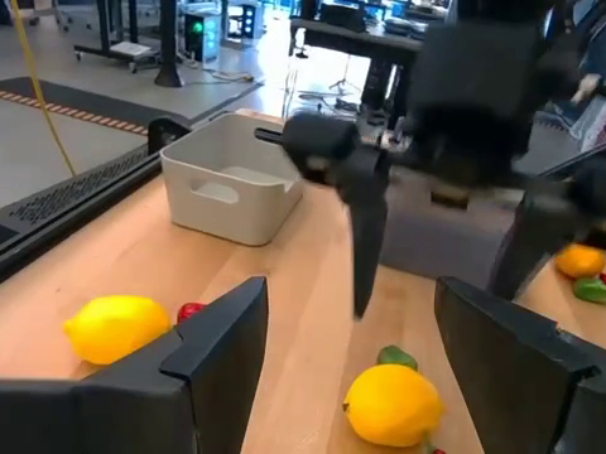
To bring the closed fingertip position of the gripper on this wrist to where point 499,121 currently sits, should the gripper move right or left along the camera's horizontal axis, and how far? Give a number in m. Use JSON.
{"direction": "right", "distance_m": 0.064}

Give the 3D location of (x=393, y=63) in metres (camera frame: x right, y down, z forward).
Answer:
(0.260, -0.469, 1.167)

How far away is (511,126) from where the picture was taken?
0.161 meters

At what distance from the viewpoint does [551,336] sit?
7.0 cm

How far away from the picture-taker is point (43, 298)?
350 millimetres

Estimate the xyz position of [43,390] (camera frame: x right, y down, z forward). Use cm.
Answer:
(-2.2, 1.4, 3.5)

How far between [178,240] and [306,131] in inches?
10.85

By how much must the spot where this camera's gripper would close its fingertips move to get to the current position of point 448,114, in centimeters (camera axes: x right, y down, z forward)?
(4.7, -6.7, 6.0)

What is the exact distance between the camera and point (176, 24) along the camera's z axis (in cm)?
349.0

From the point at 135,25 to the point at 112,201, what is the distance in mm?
4571

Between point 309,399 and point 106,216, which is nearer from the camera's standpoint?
point 309,399

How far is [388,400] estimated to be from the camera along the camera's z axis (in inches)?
10.41

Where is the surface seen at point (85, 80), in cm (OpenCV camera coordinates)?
(-178.5, -120.7, 340.5)

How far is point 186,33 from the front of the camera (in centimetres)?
439.3

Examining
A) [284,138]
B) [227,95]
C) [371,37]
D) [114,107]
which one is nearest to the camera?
[284,138]

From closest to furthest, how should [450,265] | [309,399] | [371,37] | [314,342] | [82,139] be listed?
[309,399], [314,342], [450,265], [371,37], [82,139]

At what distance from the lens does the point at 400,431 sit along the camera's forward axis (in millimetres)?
261

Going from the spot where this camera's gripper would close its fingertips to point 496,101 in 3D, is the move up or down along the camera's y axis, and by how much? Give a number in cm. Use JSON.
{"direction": "up", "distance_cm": 6.9}

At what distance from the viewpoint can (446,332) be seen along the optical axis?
9.9 cm

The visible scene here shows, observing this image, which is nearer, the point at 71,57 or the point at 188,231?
the point at 188,231

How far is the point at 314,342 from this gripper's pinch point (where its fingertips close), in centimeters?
25.8

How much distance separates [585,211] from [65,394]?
0.657 feet

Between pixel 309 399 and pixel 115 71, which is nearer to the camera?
pixel 309 399

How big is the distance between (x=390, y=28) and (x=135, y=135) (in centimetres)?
194.0

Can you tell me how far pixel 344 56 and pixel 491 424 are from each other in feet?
4.184

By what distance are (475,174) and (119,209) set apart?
0.410 m

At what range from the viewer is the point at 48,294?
0.353m
